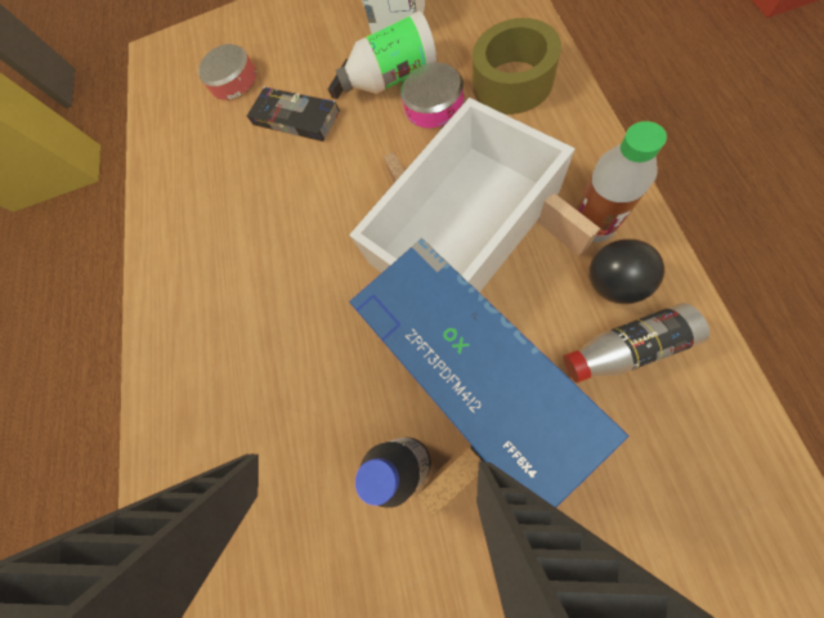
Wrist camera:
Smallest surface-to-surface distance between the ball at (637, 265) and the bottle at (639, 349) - 1.5 centimetres
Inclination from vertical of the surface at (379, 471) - 90 degrees
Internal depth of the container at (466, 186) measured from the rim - 6.8 centimetres
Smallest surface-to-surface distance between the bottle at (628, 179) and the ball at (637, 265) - 1.9 centimetres
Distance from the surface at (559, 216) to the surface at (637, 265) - 9.5 centimetres
